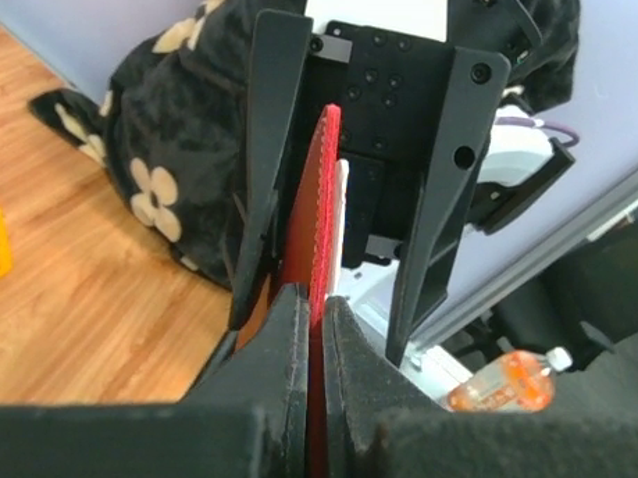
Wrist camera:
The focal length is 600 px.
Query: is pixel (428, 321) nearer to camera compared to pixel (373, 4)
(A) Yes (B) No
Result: (B) No
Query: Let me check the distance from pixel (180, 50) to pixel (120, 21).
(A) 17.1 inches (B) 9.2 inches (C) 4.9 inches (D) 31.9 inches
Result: (B) 9.2 inches
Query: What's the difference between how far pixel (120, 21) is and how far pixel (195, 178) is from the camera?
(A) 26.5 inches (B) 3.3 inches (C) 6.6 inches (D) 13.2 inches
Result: (C) 6.6 inches
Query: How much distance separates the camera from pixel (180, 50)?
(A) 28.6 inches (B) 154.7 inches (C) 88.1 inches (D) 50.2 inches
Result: (A) 28.6 inches
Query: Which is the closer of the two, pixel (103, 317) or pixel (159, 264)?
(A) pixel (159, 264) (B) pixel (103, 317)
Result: (B) pixel (103, 317)
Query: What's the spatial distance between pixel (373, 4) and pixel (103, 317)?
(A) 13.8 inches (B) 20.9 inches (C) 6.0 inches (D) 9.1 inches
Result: (B) 20.9 inches
